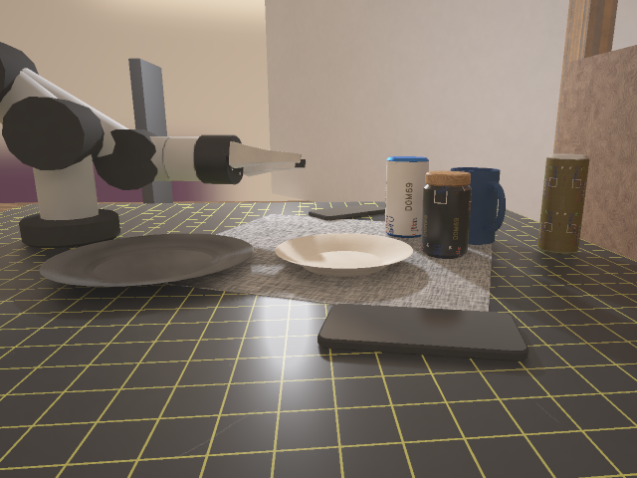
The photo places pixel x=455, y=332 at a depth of 35.3 centimetres.
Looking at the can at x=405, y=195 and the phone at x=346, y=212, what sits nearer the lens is the can.
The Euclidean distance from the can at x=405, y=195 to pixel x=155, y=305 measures 39.0 centimetres.
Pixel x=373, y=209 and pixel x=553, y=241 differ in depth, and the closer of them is pixel x=553, y=241.
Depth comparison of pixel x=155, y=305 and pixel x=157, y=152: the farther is pixel x=157, y=152.
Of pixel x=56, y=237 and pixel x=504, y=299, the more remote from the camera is pixel x=56, y=237.
